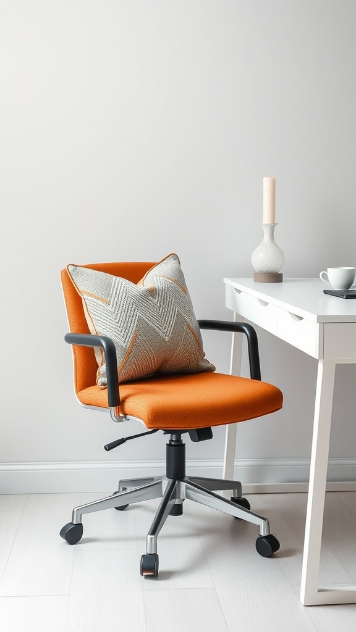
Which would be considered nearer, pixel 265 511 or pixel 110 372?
pixel 110 372

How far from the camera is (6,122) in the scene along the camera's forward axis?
2.32 meters

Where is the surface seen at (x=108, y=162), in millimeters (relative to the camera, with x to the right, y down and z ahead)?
(-271, -601, 2381)

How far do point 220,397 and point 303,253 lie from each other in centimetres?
98

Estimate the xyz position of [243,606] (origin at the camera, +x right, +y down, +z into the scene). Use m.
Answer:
(0.17, 0.78, 1.63)

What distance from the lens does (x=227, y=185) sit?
2.44 m

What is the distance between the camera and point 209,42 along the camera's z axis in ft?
7.77

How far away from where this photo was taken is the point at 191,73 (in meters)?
2.38

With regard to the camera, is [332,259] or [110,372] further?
[332,259]

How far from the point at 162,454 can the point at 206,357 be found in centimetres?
44

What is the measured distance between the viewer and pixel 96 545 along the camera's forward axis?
1.98m

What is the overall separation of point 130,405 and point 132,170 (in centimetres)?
105

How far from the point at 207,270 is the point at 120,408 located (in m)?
0.86

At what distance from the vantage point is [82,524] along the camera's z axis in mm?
2061

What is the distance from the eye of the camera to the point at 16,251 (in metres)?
2.37

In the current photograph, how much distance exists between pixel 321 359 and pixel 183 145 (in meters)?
1.27

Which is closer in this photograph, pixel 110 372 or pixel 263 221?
pixel 110 372

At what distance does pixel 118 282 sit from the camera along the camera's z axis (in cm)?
200

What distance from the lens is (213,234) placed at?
2451mm

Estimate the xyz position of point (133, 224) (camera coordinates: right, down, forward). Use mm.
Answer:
(-175, -360, 2414)

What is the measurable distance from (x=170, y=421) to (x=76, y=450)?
93 cm
